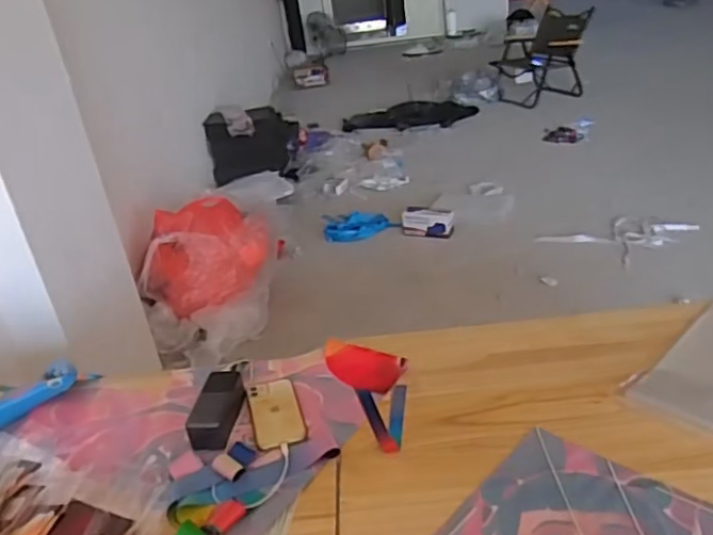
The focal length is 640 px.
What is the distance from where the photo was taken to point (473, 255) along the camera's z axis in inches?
94.29

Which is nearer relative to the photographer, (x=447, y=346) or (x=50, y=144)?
(x=447, y=346)

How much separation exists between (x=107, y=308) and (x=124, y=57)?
1.226 meters

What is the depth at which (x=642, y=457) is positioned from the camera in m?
0.859

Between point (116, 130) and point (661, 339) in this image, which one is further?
point (116, 130)

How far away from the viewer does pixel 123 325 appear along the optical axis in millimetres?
1752

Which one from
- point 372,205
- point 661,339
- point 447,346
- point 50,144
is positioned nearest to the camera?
point 661,339

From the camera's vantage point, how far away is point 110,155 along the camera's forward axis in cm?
236.8

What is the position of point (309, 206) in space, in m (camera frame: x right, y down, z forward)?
(-0.209, -0.273, 2.858)

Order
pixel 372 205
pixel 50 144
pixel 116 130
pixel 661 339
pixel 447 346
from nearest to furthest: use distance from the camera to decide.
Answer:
pixel 661 339
pixel 447 346
pixel 50 144
pixel 116 130
pixel 372 205

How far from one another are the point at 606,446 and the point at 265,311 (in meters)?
1.426

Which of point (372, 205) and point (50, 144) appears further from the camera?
point (372, 205)

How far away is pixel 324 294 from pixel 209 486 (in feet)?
4.503

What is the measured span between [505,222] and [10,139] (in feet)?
5.881

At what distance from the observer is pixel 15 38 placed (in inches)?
52.51

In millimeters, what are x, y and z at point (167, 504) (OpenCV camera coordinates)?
(-246, 310, 839)

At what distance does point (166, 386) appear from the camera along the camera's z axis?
3.581ft

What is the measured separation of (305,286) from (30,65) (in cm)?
112.0

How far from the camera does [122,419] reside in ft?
3.311

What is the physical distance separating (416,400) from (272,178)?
205.9 cm

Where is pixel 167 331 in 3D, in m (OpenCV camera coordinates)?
(-0.601, 0.205, 2.044)

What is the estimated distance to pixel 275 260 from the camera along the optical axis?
225.1 centimetres

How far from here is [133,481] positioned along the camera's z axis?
0.891 m
